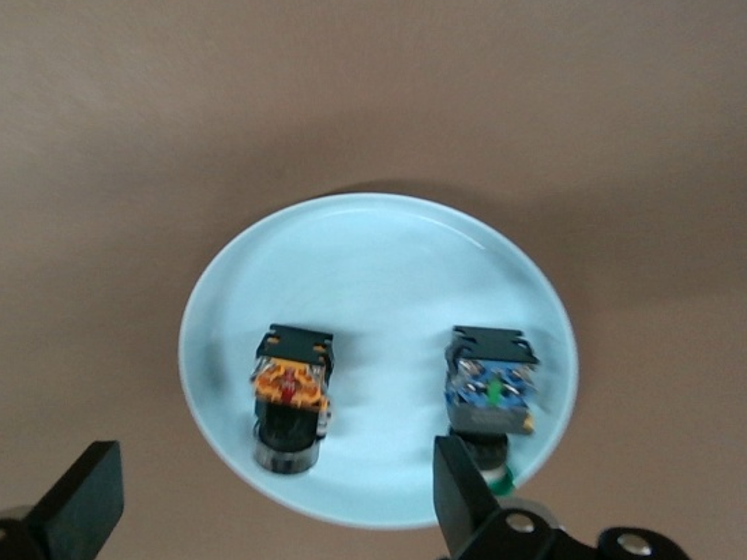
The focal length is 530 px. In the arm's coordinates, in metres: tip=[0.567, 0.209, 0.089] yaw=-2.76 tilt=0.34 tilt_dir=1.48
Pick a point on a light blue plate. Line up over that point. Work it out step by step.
Light blue plate: pixel (380, 285)
Going straight down, the gripper lands at: (325, 301)
Gap right in the picture ≈ 0.027 m
Gap up in the picture ≈ 0.011 m
Picture right, in the arm's axes = (cos(yaw), sin(yaw)) = (cos(-2.76), sin(-2.76)) = (-0.928, -0.372)
Picture up, in the arm's axes = (-sin(yaw), cos(yaw)) = (0.372, -0.928)
Move = gap right × picture right + gap up × picture up = 0.027 × (-0.928, -0.372) + 0.011 × (0.372, -0.928) = (-0.021, -0.020) m
Target = tip + move = (0.567, 0.209) + (-0.021, -0.020) = (0.546, 0.189) m
Distance to move = √((-0.021)² + (-0.020)²) = 0.029 m
Lined up before moving (within 0.02 m)? 0.029 ≥ 0.02, so no
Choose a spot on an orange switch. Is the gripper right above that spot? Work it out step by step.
Orange switch: pixel (289, 399)
Going straight down, the gripper lands at: (325, 301)
Gap right in the picture ≈ -0.013 m
Gap up in the picture ≈ -0.037 m
Picture right, in the arm's axes = (cos(yaw), sin(yaw)) = (cos(-2.76), sin(-2.76)) = (-0.928, -0.372)
Picture up, in the arm's axes = (-sin(yaw), cos(yaw)) = (0.372, -0.928)
Move = gap right × picture right + gap up × picture up = -0.013 × (-0.928, -0.372) + (-0.037) × (0.372, -0.928) = (-0.002, 0.039) m
Target = tip + move = (0.567, 0.209) + (-0.002, 0.039) = (0.565, 0.248) m
Distance to move = √((-0.002)² + 0.039²) = 0.039 m
Lined up (within 0.02 m)? 0.039 ≥ 0.02, so no
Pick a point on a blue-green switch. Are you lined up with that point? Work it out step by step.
Blue-green switch: pixel (492, 389)
Going straight down, the gripper lands at: (325, 301)
Gap right in the picture ≈ 0.076 m
Gap up in the picture ≈ -0.024 m
Picture right, in the arm's axes = (cos(yaw), sin(yaw)) = (cos(-2.76), sin(-2.76)) = (-0.928, -0.372)
Picture up, in the arm's axes = (-sin(yaw), cos(yaw)) = (0.372, -0.928)
Move = gap right × picture right + gap up × picture up = 0.076 × (-0.928, -0.372) + (-0.024) × (0.372, -0.928) = (-0.079, -0.006) m
Target = tip + move = (0.567, 0.209) + (-0.079, -0.006) = (0.488, 0.203) m
Distance to move = √((-0.079)² + (-0.006)²) = 0.079 m
Lined up (within 0.02 m)? 0.079 ≥ 0.02, so no
